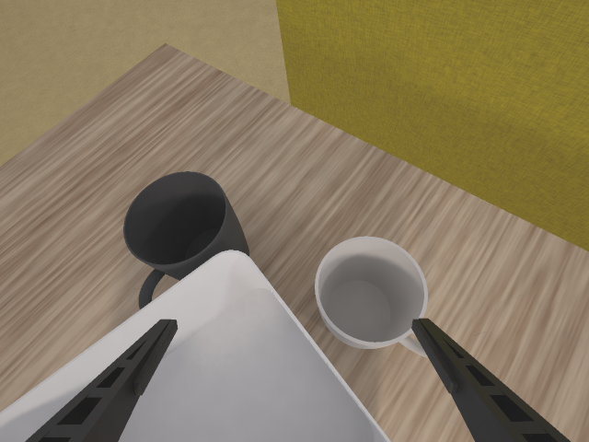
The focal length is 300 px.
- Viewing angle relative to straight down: 27°
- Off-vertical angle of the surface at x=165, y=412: 90°
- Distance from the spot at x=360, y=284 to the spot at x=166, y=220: 213 mm
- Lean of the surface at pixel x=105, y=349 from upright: 0°
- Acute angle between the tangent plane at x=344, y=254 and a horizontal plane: 89°
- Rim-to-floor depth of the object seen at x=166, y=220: 103 mm
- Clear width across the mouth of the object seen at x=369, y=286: 76 mm
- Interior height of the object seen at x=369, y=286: 95 mm
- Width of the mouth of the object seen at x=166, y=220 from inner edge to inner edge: 88 mm
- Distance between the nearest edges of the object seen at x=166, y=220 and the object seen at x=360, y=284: 83 mm
